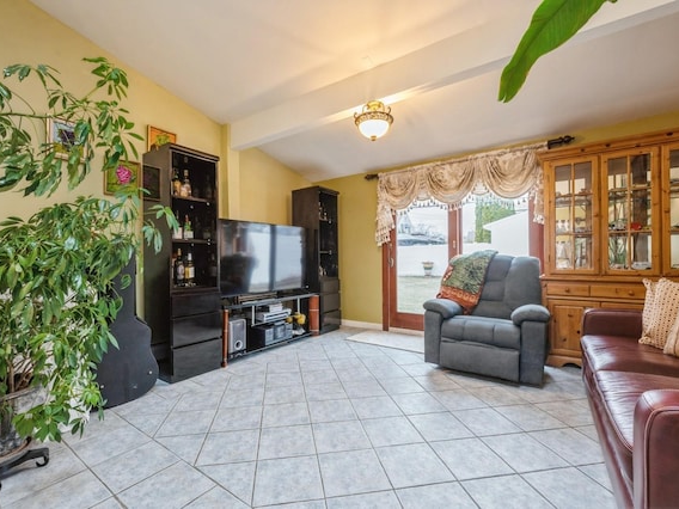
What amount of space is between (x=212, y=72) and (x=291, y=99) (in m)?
0.74

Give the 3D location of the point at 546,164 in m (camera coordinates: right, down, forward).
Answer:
(1.91, -0.84, 3.09)

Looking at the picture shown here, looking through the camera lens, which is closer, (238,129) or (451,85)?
(451,85)

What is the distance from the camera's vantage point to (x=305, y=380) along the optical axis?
8.96ft

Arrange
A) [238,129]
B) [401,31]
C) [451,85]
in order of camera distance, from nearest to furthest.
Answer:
[401,31], [451,85], [238,129]

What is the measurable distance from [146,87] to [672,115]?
4.68 metres

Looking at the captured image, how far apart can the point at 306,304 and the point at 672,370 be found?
340 centimetres

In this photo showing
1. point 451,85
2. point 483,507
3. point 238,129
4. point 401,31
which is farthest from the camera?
point 238,129

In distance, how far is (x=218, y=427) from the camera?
199 cm

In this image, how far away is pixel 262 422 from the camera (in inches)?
80.5

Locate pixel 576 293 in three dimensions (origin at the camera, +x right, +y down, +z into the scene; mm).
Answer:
(2073, 339, 2940)

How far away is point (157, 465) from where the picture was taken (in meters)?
1.62

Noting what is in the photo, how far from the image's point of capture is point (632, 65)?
247 cm

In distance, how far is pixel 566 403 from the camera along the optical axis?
2306 millimetres

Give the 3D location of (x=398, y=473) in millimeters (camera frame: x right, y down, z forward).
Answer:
(279, 1046, 1571)

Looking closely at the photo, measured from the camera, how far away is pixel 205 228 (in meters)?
3.20

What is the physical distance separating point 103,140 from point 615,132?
13.1 ft

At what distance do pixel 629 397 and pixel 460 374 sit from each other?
59.9 inches

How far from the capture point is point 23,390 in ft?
4.92

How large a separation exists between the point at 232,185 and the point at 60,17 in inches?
74.6

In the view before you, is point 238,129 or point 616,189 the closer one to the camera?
point 616,189

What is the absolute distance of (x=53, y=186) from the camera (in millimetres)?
1241

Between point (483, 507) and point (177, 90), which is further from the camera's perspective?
point (177, 90)
